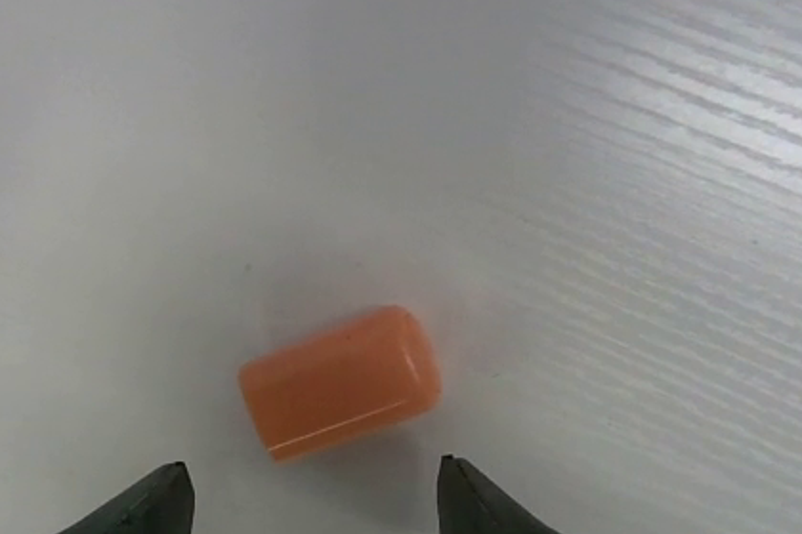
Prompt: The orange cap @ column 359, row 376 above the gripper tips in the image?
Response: yes

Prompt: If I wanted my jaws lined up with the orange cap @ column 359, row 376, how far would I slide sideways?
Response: 1.0cm right

